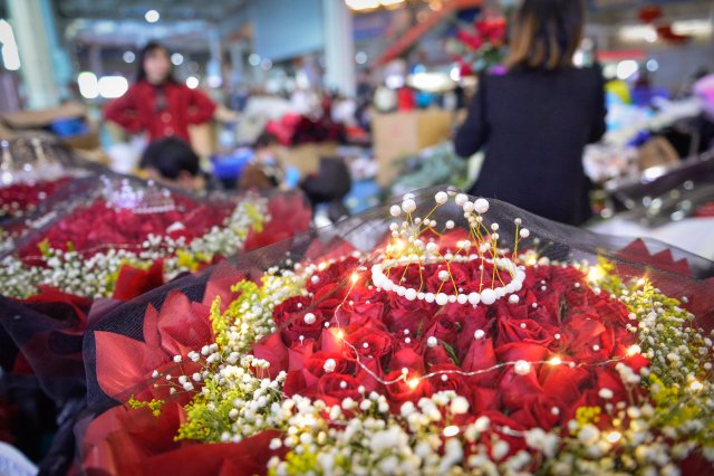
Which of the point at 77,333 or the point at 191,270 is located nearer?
the point at 77,333

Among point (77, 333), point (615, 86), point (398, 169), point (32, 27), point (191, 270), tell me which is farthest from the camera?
point (32, 27)

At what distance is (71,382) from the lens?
1.05 meters

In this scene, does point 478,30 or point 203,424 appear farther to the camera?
point 478,30

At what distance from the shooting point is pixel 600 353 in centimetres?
66

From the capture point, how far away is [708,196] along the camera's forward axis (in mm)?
2232

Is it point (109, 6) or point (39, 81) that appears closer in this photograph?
point (39, 81)

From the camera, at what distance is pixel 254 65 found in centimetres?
1571

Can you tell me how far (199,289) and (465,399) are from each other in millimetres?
515

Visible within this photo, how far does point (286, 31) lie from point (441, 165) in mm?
9307

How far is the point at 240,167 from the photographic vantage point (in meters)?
3.72

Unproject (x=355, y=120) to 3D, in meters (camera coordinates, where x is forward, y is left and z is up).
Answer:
(8.19, 0.03, 1.96)

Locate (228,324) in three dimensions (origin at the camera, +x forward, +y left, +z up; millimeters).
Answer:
(827, 217, -145)

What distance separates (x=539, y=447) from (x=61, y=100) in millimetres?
8549

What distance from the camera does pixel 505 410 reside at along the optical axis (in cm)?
59

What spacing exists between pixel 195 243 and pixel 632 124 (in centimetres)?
392

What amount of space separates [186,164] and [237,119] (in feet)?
9.06

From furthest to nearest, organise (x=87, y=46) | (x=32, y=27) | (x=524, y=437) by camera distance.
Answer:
(x=87, y=46) → (x=32, y=27) → (x=524, y=437)

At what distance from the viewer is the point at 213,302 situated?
0.84m

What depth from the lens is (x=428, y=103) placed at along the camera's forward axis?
7.67 meters

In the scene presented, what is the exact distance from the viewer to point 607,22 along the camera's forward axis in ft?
44.8

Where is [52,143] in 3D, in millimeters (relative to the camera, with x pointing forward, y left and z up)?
(2422, 1497, 464)

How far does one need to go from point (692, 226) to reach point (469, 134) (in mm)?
957
